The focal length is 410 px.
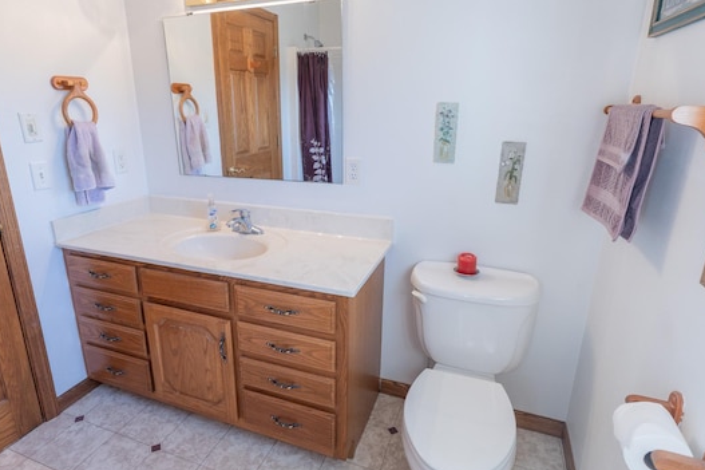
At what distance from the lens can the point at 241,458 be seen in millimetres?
1676

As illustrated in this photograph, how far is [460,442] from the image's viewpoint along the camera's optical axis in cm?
127

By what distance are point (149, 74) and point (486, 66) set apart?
62.4 inches

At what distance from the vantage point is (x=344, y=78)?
1707 millimetres

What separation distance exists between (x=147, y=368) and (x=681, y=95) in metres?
2.12

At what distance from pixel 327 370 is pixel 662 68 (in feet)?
4.51

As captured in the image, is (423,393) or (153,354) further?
(153,354)

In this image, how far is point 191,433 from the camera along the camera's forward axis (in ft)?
5.89

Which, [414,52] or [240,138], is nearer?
[414,52]

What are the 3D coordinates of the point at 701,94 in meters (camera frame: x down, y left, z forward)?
(-0.32, -0.79, 0.97)

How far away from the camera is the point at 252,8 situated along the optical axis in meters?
1.75

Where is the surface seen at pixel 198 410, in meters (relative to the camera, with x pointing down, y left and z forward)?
(0.77, 0.67, 1.76)

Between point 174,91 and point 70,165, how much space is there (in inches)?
23.0

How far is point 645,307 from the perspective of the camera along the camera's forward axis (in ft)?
3.76

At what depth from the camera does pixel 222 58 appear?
186 cm

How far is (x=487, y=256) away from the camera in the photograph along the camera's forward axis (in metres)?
1.72

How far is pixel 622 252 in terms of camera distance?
4.46 feet

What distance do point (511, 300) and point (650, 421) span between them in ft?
2.27

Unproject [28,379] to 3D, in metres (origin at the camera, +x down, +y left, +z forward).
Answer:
(0.63, 1.41, 1.72)

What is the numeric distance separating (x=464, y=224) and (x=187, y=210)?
1.40 meters
